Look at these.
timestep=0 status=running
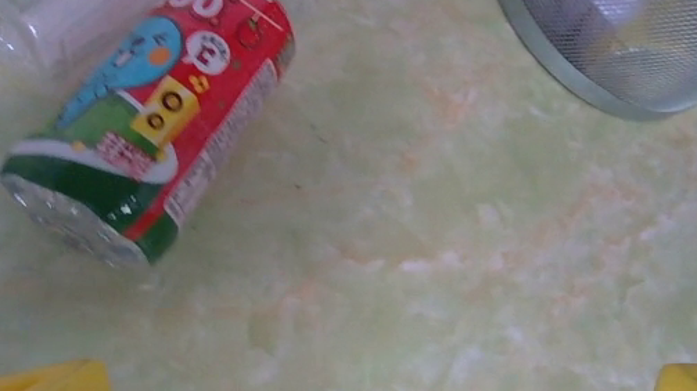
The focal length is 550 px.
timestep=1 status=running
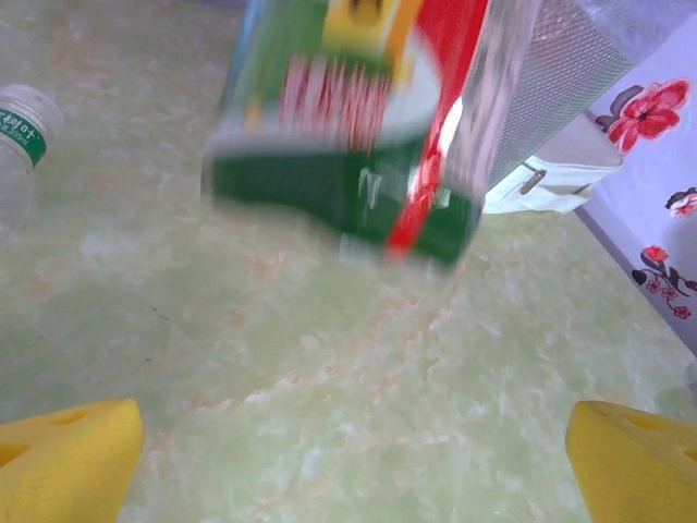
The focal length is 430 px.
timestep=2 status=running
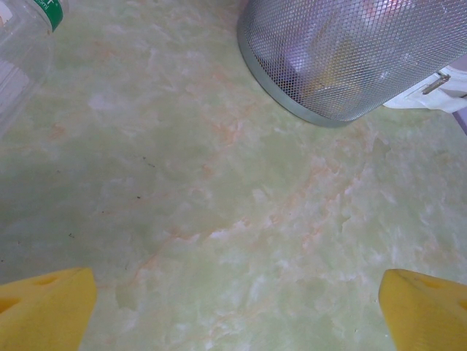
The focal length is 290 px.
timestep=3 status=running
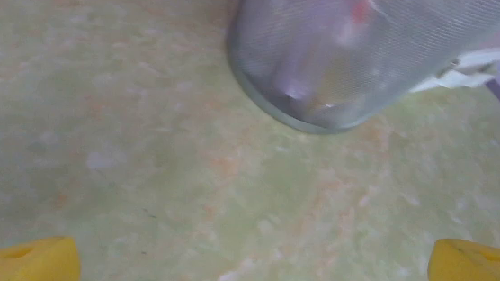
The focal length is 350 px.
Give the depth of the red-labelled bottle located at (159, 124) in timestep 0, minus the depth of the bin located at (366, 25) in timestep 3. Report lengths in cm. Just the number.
-8.3
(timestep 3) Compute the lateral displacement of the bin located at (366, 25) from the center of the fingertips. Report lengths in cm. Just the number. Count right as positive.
8.6
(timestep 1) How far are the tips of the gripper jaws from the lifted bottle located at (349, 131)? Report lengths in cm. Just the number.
5.6
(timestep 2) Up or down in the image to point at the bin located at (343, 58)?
up
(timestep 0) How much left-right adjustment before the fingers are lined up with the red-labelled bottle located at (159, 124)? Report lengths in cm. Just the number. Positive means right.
-7.8
